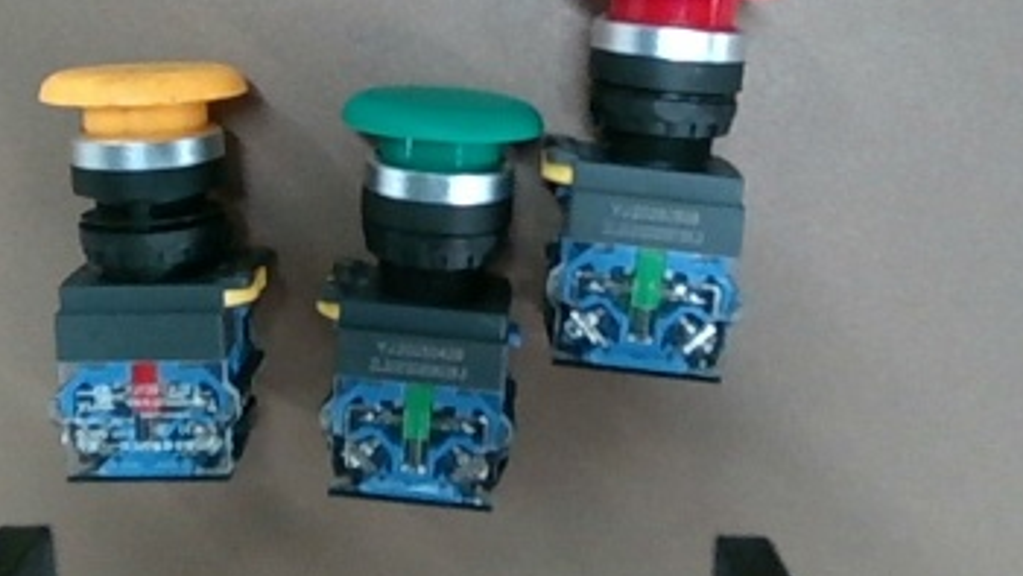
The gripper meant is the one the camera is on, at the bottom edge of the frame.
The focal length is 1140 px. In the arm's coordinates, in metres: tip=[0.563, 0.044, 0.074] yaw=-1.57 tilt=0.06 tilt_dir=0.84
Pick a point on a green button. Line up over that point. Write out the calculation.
Green button: at (436, 296)
Where the gripper would land: (423, 444)
Offset right in the image ≈ 0.003 m
Offset up in the image ≈ 0.029 m
Image right, in the arm's axes = (cos(yaw), sin(yaw)) = (cos(-1.57), sin(-1.57)) = (0.001, -1.000)
Image up, in the arm's axes = (-sin(yaw), cos(yaw)) = (1.000, 0.001)
Move = offset right * image right + offset up * image up = 0.003 * (0.001, -1.000) + 0.029 * (1.000, 0.001) = (0.029, -0.003) m
Goal = tip + move = (0.563, 0.044) + (0.029, -0.003) = (0.592, 0.041) m
Distance to move = sqrt(0.029^2 + (-0.003)^2) = 0.029 m
Already lined up (within 0.02 m)? 0.029 >= 0.02, so no
